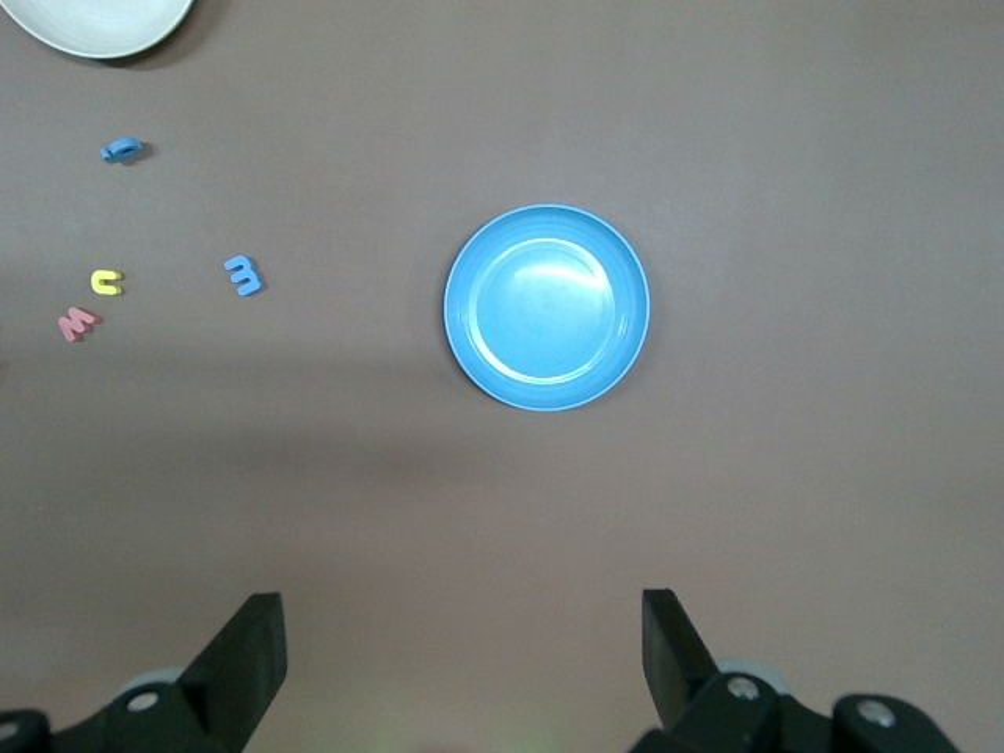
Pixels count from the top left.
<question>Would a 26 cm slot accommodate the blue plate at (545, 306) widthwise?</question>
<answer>yes</answer>
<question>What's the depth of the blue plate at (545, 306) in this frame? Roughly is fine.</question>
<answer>Approximately 60 cm.</answer>
